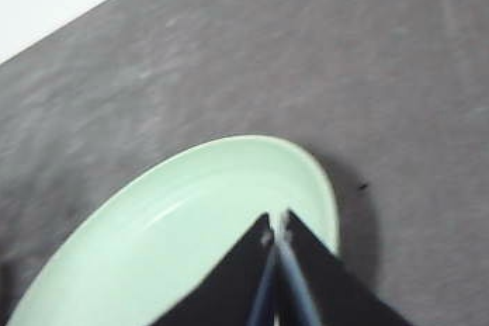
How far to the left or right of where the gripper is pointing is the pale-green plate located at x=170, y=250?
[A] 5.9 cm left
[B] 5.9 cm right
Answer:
A
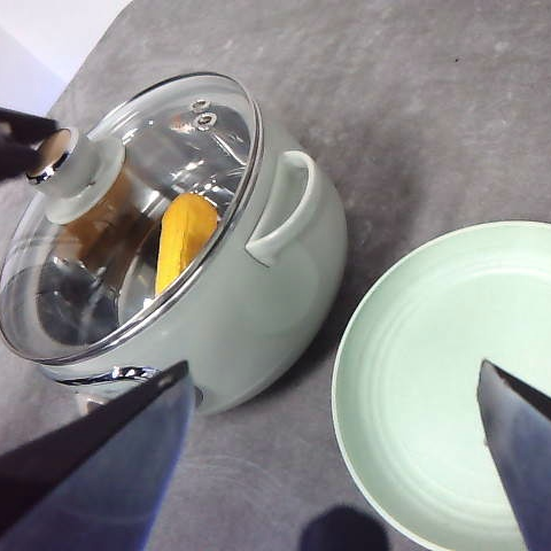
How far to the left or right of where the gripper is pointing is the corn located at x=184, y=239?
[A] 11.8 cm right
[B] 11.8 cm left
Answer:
B
